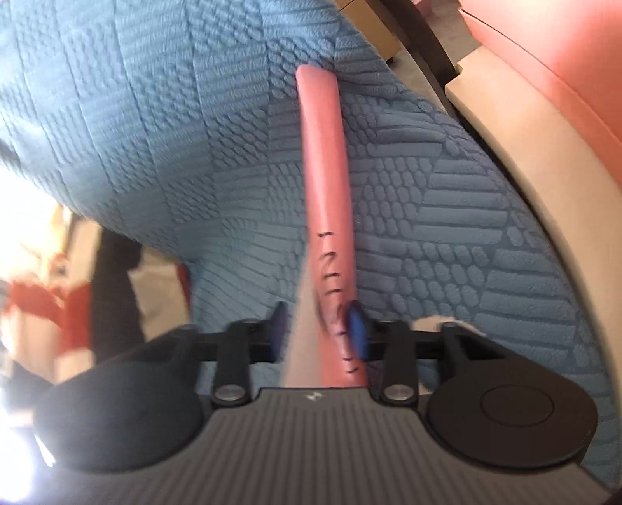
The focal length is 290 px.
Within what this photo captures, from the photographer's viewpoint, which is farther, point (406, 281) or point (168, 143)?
point (168, 143)

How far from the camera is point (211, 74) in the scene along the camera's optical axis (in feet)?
0.584

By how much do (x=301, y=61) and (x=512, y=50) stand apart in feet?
0.488

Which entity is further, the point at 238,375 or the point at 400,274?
the point at 400,274

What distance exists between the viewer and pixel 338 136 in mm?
155

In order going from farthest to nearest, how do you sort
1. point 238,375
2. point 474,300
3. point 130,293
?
point 130,293 → point 474,300 → point 238,375

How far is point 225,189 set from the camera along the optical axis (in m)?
0.267

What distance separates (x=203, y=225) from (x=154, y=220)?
0.056 meters

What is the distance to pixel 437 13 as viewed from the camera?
65.0 cm

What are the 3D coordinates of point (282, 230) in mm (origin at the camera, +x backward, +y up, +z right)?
(-253, 8, -28)

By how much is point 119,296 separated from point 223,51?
27.4 cm

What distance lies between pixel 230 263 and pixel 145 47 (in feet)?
0.729

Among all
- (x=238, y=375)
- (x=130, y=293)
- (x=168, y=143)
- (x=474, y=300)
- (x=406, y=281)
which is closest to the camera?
(x=238, y=375)

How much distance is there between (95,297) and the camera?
253mm

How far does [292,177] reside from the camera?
0.818 ft

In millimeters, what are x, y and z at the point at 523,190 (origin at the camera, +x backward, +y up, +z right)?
(-129, 28, 120)

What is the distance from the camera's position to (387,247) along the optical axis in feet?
0.568

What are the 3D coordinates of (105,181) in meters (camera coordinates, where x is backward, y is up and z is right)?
(-0.226, 0.058, -0.206)

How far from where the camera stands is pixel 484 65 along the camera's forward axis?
154 millimetres

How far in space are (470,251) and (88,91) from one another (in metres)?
0.293

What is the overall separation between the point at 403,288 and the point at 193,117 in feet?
0.660

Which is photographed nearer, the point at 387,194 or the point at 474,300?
the point at 474,300

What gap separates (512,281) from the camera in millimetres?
112
